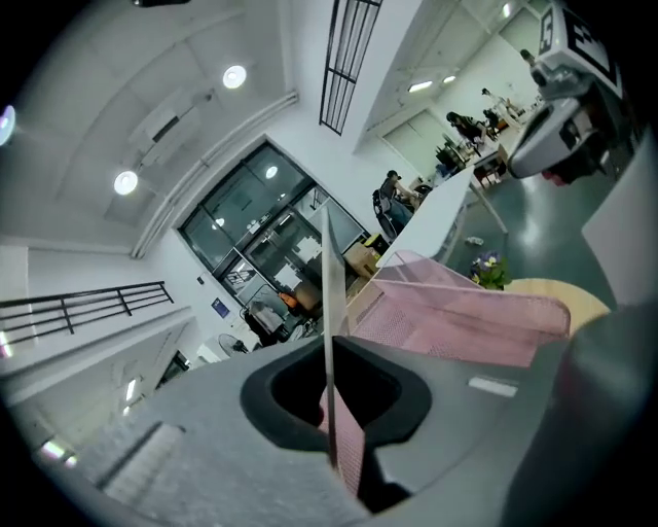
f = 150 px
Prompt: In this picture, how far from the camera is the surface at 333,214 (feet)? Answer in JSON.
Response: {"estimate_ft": 12.5}

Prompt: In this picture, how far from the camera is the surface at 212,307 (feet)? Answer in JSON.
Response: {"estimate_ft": 10.0}

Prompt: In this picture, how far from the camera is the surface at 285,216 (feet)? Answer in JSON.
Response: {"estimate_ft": 11.8}

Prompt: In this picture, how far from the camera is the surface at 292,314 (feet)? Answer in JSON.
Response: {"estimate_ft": 10.4}

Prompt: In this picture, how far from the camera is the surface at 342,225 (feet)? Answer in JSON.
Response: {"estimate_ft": 12.5}

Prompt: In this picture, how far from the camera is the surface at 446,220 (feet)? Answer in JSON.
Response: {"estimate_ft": 2.4}

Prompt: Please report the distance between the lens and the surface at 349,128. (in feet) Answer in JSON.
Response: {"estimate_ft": 9.7}

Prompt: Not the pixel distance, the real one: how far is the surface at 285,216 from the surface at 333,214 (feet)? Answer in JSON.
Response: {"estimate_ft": 3.9}

